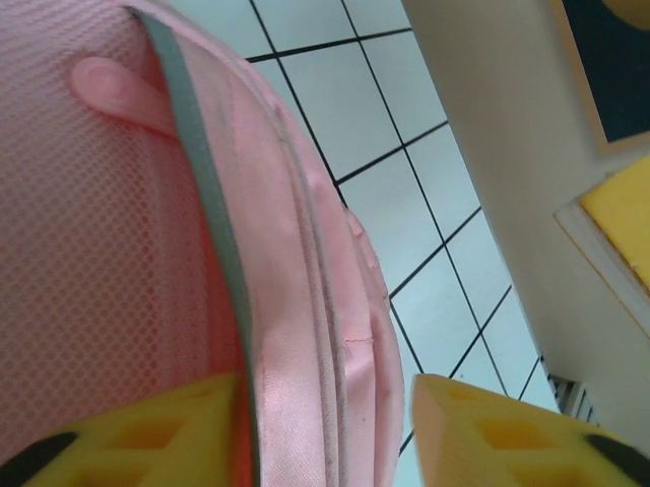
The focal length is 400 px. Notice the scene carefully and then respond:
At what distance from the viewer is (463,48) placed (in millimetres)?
450

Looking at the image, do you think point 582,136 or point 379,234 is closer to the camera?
point 379,234

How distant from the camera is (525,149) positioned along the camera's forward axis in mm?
460

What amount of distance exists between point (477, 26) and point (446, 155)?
155 mm

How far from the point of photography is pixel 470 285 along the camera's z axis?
404 millimetres

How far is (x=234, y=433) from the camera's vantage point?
0.251 feet

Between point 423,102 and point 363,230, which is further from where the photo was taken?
point 423,102

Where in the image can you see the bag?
(305, 304)

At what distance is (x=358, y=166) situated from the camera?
0.321m

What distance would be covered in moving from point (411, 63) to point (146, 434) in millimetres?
407

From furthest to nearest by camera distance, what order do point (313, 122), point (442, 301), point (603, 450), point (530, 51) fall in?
point (530, 51), point (442, 301), point (313, 122), point (603, 450)

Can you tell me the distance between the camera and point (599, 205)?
14.5 cm

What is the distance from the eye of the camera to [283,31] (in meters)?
0.291

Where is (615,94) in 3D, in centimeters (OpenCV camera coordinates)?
(28.9, -14.9, 39.2)

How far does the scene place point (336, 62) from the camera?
323mm

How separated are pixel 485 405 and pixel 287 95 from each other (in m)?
0.257

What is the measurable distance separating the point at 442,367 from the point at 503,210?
0.245 meters

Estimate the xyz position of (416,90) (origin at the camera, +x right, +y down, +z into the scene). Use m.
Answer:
(0.092, -0.153, 0.393)
